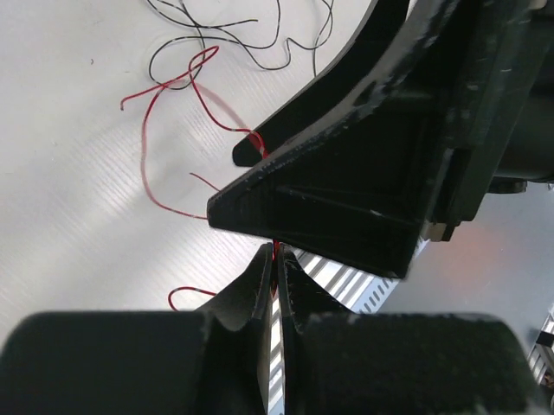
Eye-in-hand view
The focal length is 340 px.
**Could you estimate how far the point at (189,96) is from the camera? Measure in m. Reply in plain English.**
The camera is 0.321 m from the point at (189,96).

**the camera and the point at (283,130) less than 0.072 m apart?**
no

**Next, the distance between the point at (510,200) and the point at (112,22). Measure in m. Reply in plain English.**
It comes to 0.657 m.

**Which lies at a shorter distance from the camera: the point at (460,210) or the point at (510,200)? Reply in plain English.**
The point at (460,210) sits closer.

